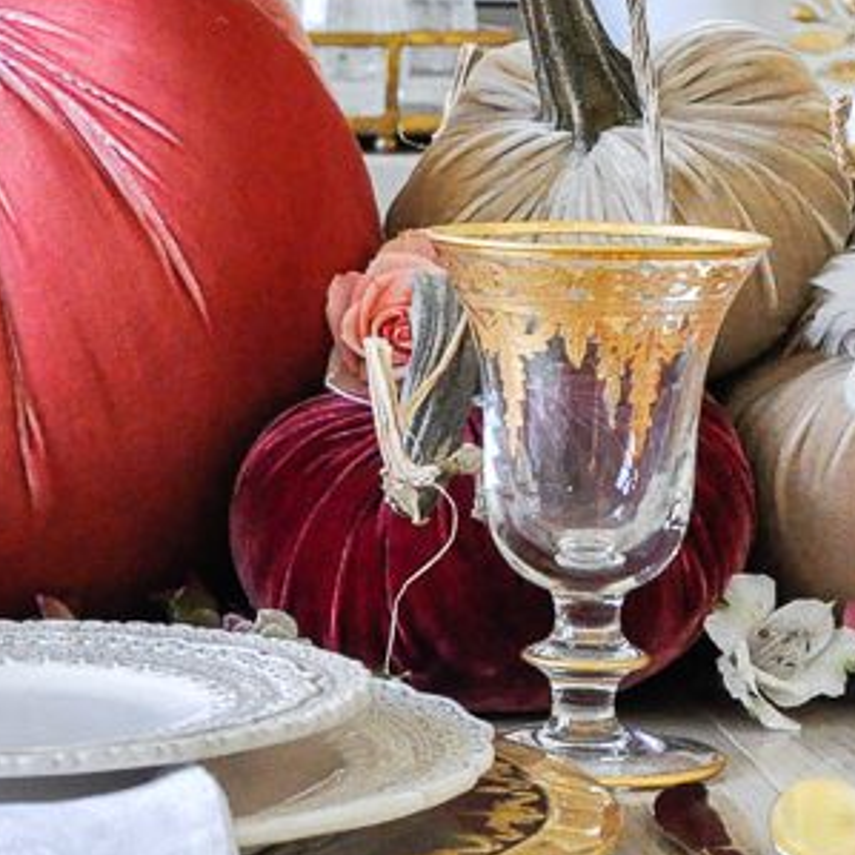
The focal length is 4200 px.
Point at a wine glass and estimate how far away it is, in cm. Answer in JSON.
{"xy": [596, 444], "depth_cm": 120.3}
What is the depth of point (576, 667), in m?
1.232
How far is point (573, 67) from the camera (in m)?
1.427
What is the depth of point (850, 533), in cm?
134.8
